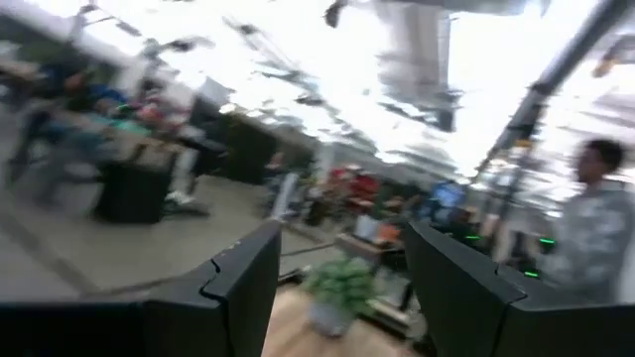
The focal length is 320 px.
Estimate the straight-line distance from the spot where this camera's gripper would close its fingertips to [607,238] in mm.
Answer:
1855

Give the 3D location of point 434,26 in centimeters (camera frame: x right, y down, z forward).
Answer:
(108.1, -147.7, 302.5)

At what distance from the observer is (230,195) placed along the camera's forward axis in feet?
17.124

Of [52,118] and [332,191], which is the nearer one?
[52,118]

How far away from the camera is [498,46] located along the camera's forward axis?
9.335ft

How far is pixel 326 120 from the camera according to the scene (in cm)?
478.4

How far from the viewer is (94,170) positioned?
2.917 meters

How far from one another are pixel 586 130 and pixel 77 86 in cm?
517.7

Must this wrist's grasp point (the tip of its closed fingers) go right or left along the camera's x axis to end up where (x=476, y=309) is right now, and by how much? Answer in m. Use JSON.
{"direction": "right", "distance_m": 0.023}

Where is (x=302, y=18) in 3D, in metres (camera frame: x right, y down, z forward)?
(-0.204, -1.853, 3.619)

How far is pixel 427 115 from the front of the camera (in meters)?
4.511

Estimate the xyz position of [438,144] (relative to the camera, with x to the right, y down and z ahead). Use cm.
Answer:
(170.7, -54.5, 464.3)

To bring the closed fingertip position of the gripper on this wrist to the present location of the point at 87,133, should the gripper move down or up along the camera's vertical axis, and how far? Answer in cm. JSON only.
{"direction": "up", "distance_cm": 44.8}

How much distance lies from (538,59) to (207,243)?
3.490 metres

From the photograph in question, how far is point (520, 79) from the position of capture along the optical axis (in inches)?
122.43

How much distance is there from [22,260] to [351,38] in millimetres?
3505

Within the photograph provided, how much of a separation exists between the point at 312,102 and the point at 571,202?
12.024ft

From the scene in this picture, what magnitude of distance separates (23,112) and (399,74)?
392.2 centimetres

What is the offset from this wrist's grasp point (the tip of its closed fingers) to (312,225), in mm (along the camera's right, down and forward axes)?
(-131, 633, 4694)

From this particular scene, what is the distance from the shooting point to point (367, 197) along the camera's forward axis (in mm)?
4751

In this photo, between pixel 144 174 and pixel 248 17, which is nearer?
pixel 144 174

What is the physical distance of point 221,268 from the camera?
0.071m

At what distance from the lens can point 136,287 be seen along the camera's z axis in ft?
6.603

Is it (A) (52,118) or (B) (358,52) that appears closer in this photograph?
(A) (52,118)

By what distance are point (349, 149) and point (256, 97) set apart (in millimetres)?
1581
